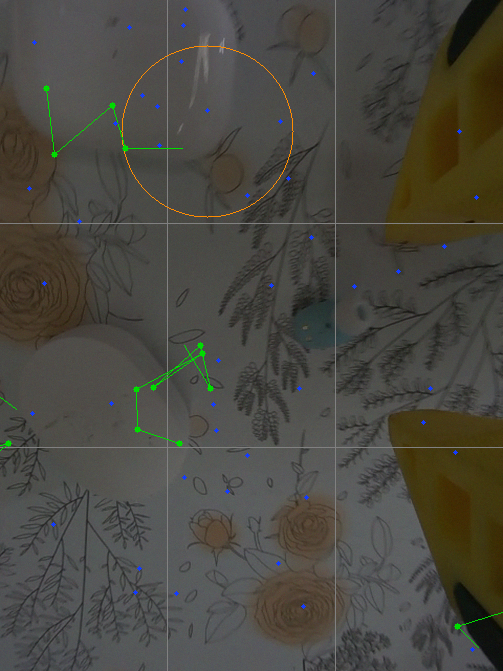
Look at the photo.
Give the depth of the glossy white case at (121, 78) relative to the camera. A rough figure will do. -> about 0.11 m
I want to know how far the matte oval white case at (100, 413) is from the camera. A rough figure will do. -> about 0.12 m
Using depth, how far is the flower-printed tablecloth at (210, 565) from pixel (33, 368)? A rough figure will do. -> about 0.11 m
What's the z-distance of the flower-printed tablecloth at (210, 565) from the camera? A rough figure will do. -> about 0.17 m
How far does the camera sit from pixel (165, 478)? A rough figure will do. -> about 0.13 m
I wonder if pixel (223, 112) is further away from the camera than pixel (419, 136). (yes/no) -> yes
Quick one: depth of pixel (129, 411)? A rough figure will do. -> about 0.12 m
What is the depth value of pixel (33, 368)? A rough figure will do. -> about 0.12 m
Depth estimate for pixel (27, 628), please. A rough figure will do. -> about 0.18 m
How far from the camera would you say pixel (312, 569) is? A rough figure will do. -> about 0.17 m
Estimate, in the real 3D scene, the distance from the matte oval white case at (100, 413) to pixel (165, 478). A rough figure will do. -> about 0.03 m
